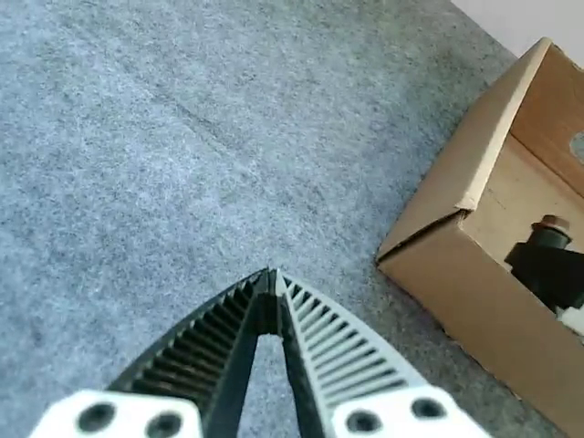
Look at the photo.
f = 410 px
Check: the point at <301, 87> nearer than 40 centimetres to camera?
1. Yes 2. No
1.
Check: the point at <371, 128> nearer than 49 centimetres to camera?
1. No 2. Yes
2.
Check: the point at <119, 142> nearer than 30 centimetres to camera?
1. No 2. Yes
2.
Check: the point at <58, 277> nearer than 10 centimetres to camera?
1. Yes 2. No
2.
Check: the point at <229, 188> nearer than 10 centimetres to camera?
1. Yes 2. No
2.
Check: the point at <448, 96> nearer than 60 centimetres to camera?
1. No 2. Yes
2.
